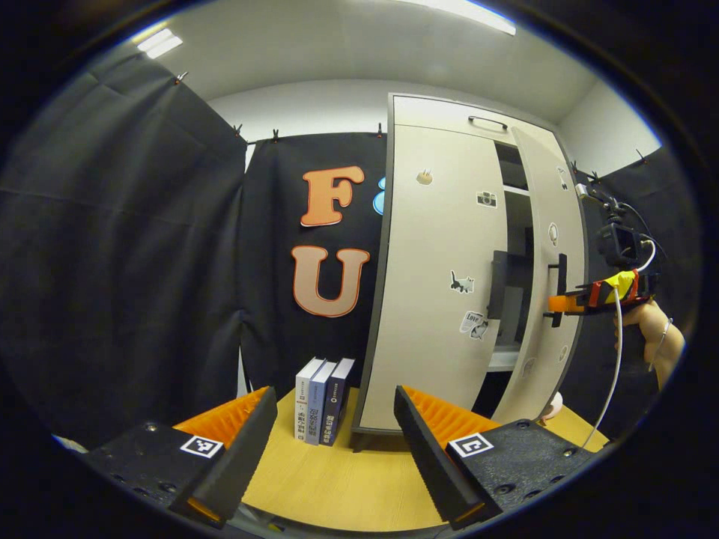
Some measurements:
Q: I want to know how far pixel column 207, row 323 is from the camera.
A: It's about 82.3 cm away.
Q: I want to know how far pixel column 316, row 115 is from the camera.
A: It's about 114.5 cm away.
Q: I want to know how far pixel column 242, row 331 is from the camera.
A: It's about 99.7 cm away.
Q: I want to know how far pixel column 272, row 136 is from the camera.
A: It's about 113.5 cm away.
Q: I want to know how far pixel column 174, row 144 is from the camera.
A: It's about 52.3 cm away.
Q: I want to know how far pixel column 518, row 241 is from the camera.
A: It's about 70.6 cm away.
